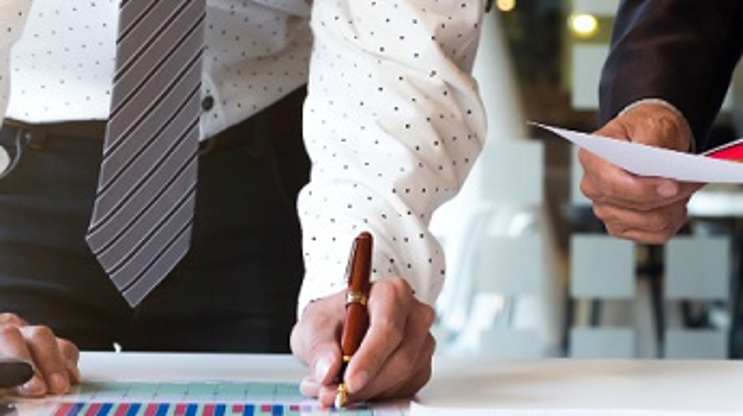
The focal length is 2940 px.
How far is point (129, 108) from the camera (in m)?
2.319
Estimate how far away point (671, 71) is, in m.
2.473
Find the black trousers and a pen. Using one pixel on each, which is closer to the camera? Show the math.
Black trousers: pixel (209, 273), depth ≈ 273.7 cm
Pen: pixel (355, 307), depth ≈ 212.3 cm
Compare the depths: 212.3 < 273.7
Closer to the camera: pen
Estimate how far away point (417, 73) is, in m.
2.353
